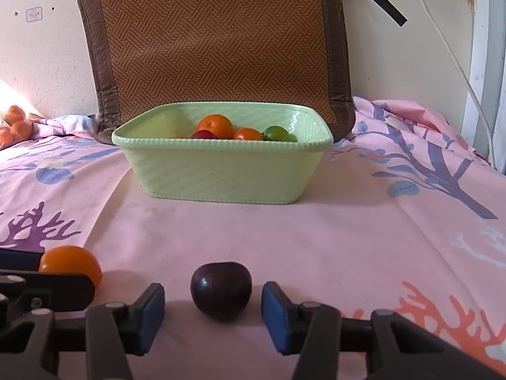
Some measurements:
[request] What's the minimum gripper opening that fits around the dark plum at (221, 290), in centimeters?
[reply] roughly 2.8 cm
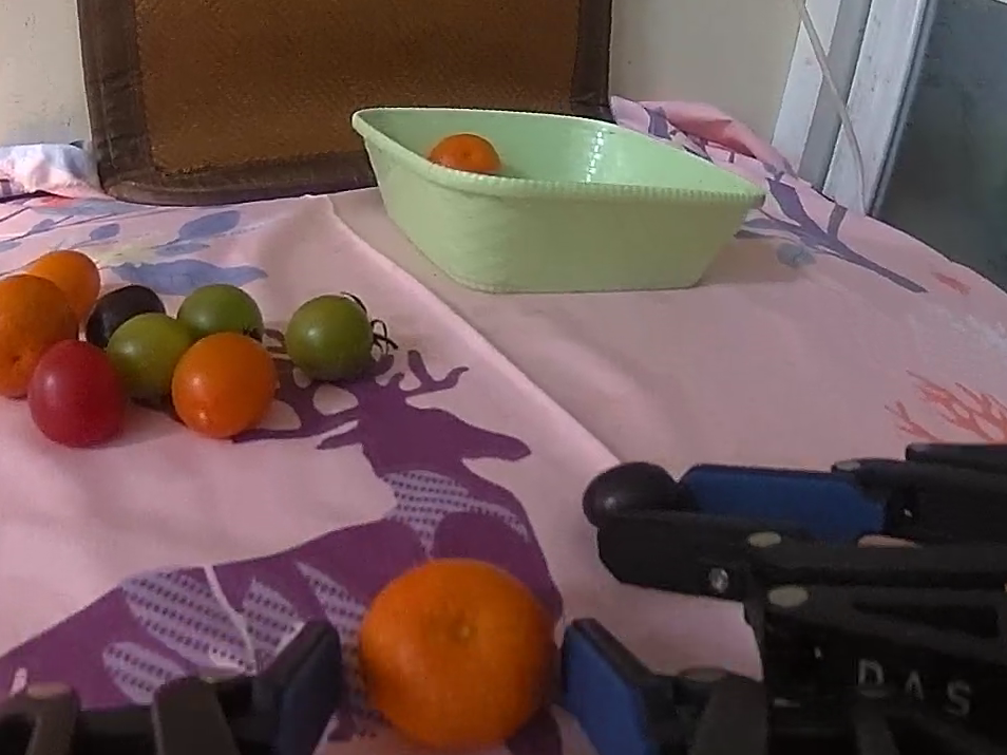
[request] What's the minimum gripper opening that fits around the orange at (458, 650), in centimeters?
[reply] roughly 3.7 cm
